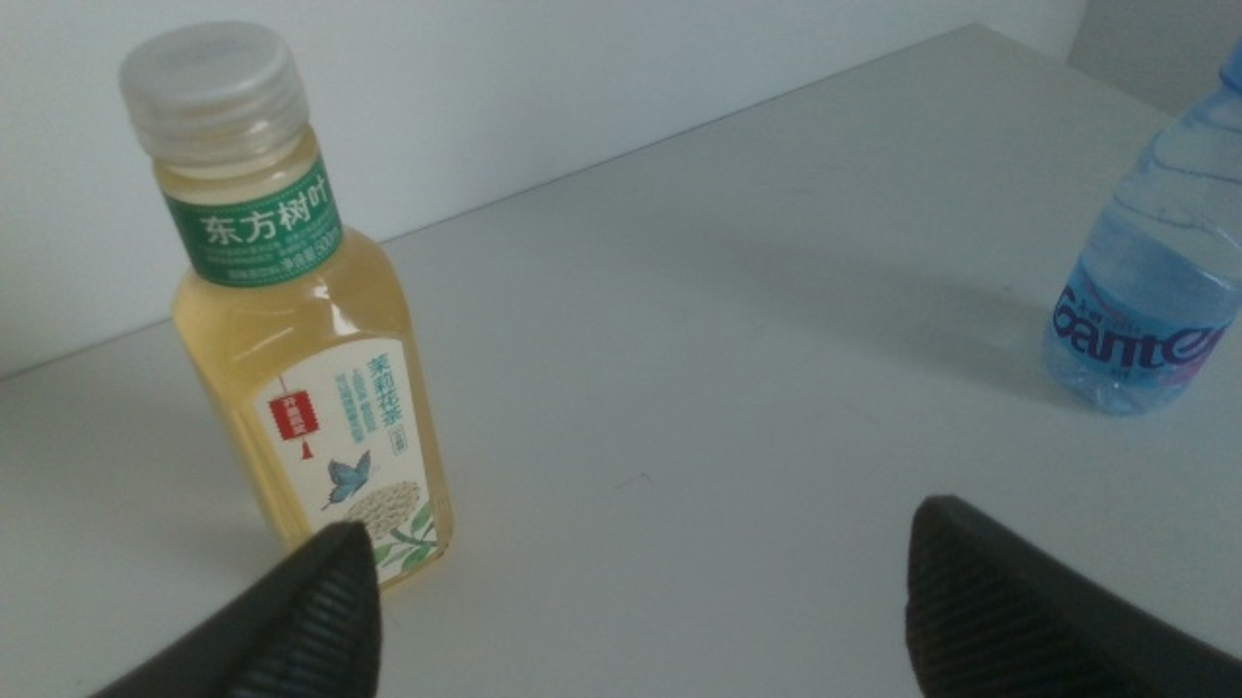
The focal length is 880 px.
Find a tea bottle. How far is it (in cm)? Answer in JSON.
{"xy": [311, 332], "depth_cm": 24.7}
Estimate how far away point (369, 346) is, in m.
0.26
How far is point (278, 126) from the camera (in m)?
0.22
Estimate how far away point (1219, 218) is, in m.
0.32
